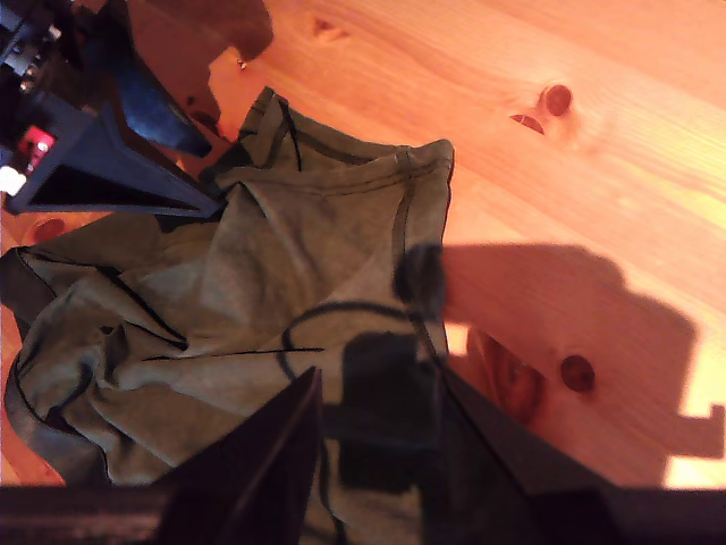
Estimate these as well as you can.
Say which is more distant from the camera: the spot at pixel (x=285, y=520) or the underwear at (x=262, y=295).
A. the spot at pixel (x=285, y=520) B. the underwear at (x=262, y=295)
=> B. the underwear at (x=262, y=295)
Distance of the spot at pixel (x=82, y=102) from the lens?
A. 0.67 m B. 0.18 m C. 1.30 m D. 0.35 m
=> B. 0.18 m
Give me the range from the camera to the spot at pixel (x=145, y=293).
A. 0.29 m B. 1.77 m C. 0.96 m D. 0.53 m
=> A. 0.29 m
